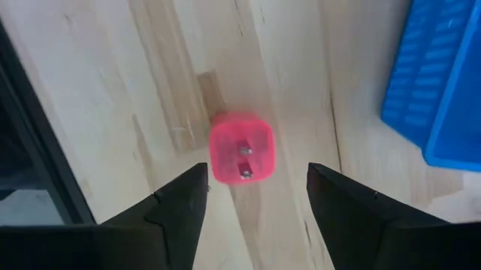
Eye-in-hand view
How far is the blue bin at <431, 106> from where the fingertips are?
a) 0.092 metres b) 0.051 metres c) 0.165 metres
a) 0.092 metres
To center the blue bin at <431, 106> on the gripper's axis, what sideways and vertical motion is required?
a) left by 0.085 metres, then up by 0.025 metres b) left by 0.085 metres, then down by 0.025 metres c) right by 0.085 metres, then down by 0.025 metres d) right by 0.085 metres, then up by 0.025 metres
d) right by 0.085 metres, then up by 0.025 metres
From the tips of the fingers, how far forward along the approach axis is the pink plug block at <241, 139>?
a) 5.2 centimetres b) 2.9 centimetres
b) 2.9 centimetres
